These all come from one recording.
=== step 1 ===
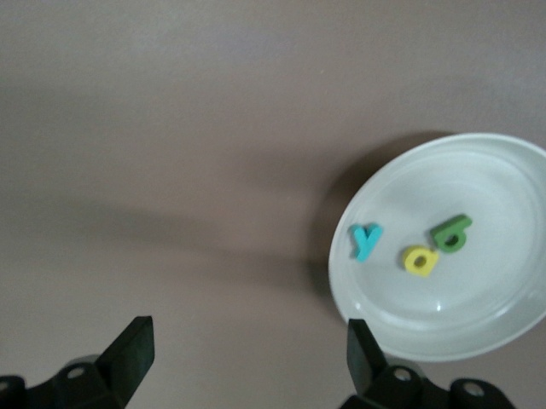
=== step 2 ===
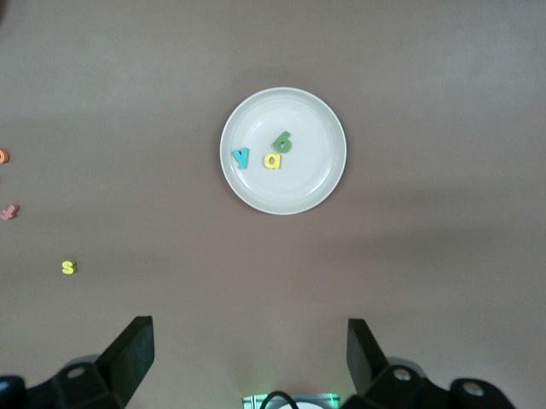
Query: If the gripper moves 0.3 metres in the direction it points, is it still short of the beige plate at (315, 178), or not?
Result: yes
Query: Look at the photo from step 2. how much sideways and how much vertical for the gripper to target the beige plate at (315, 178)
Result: right by 0.082 metres, up by 0.060 metres
